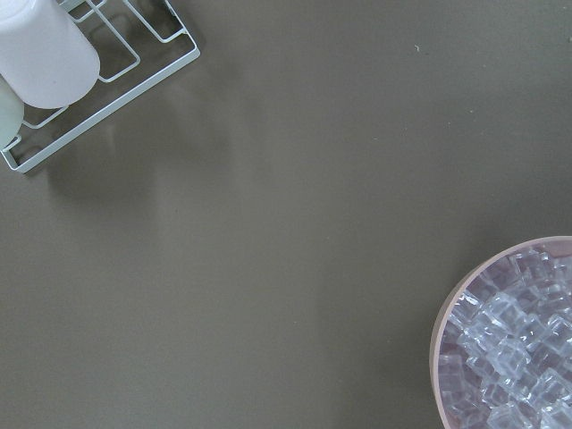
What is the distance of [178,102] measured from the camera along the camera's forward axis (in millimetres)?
432

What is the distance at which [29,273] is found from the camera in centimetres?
42.0

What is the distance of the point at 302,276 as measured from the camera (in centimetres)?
40.6

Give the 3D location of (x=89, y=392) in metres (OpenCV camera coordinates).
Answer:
(-0.191, 0.171, 0.404)

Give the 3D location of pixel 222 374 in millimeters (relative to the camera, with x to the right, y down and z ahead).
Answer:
(-61, 152, 400)

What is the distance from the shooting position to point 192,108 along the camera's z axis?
1.413 ft

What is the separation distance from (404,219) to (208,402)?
0.259m

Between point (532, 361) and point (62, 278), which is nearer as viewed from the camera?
point (532, 361)

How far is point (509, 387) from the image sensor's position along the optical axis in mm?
330

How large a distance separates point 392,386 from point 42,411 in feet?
1.116

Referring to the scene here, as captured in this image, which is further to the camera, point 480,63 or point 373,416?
point 480,63

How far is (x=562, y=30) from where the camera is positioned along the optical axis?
420 millimetres

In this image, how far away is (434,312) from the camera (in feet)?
1.300

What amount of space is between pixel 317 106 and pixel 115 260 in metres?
0.256

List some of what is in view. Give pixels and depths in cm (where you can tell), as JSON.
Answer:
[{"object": "white wire rack", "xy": [116, 85]}, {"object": "pale cup", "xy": [45, 45], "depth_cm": 30.0}]

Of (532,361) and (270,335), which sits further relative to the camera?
(270,335)

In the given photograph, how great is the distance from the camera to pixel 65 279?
41.8 centimetres

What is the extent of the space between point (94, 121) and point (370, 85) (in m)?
0.286
